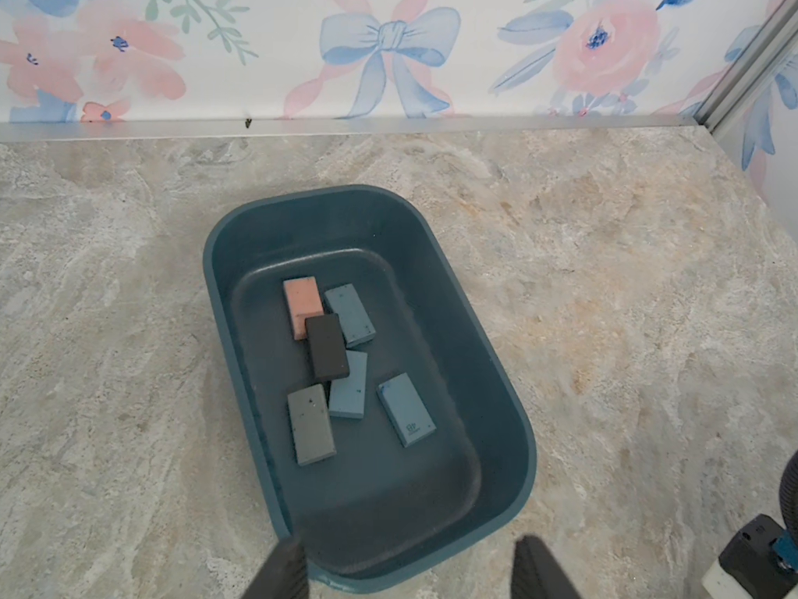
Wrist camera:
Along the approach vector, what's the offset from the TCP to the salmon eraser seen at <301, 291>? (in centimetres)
Approximately 28.4 cm.

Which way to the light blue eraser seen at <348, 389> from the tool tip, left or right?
The light blue eraser seen at <348, 389>? left.

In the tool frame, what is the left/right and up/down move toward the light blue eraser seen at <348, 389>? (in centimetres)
Move the gripper 4.5 cm to the left and 15.4 cm down.

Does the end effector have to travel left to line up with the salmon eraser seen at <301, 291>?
Yes

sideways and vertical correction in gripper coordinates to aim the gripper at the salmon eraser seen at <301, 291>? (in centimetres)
The in-plane displacement from the gripper axis to the salmon eraser seen at <301, 291> amounts to 8.5 cm to the left and 11.4 cm down.

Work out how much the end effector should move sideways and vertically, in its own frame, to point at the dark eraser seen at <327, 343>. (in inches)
To line the gripper up with the dark eraser seen at <327, 343> in its own frame, it should move 2.4 in to the left and 5.1 in down.

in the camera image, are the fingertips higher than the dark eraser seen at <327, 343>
No.

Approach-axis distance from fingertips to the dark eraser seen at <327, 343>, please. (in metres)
Approx. 0.245 m.

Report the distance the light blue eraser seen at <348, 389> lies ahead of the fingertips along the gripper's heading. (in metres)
Something like 0.227 m.

